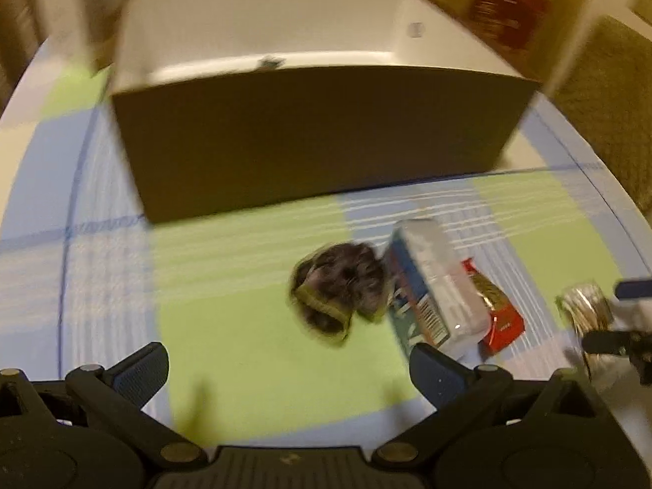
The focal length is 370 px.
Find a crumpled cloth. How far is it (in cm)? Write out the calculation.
Position in the image: (336, 287)
Endpoints: (298, 315), (384, 264)
Span in the image = sqrt((384 - 298)^2 + (315 - 264)^2) = 100 px
True span: about 6.2 cm
Distance from the camera = focal length * true span / span in the image = 370 * 6.2 / 100 = 22.9 cm
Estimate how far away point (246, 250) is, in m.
0.26
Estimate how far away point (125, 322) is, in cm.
22.3
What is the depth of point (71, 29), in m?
0.34
